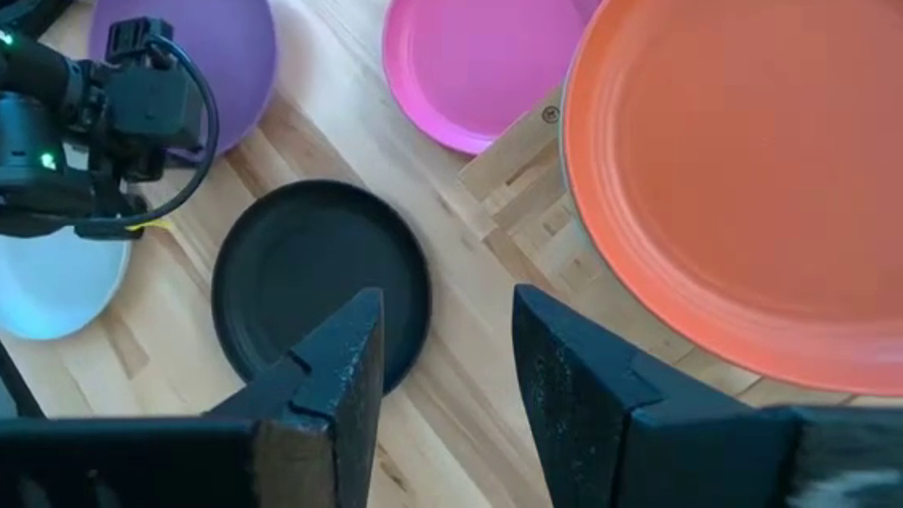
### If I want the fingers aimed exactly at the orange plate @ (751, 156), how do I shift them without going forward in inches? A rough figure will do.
5 inches right; 0 inches up.

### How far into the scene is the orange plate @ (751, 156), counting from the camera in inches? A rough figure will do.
About 8 inches.

